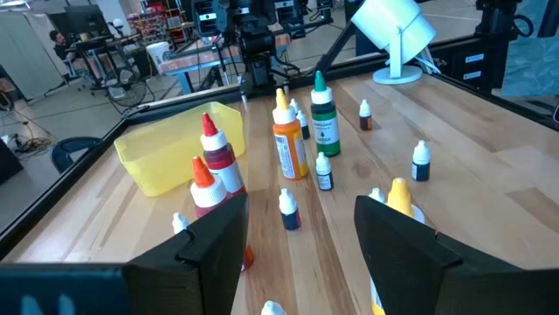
[request] Grasp planning: width of the orange bottle at (x=288, y=132) (centimetres)? A rough figure will do.
[reply] 3
[request] Give me the range from the camera to the taller red bottle at (x=220, y=160). (Unit: centimetres) A rough figure will do.
[reply] 31
[request] Quick question, how long is the orange bottle at (x=288, y=132) (centimetres)? A rough figure will do.
[reply] 12
[request] How far into the scene is the orange cap at (x=204, y=179), counting from the camera (centimetres)? A rough figure will do.
[reply] 23
[request] How far from the camera would you say the orange bottle at (x=288, y=132) is (centimetres)? A rough figure will do.
[reply] 35
